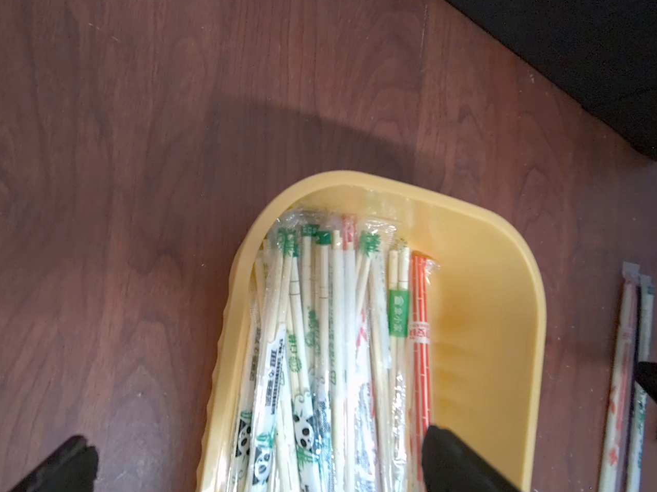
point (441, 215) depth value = 18.0 centimetres
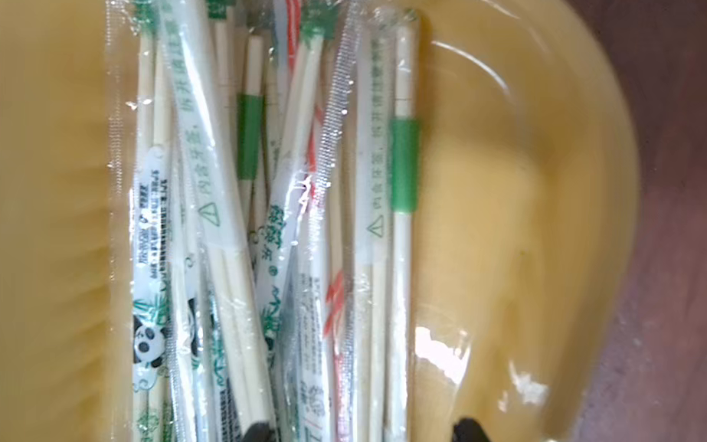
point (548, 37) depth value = 9.0 centimetres
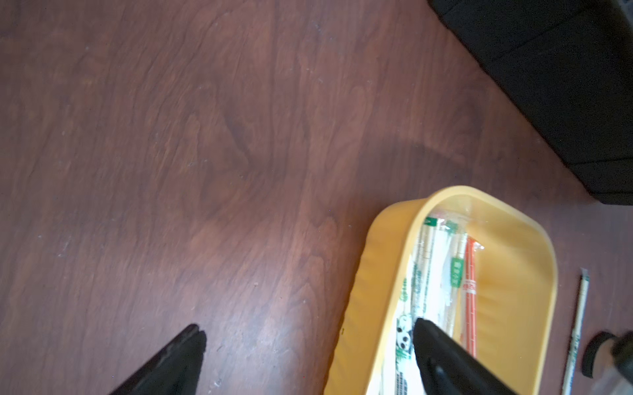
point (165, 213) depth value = 15.0 centimetres
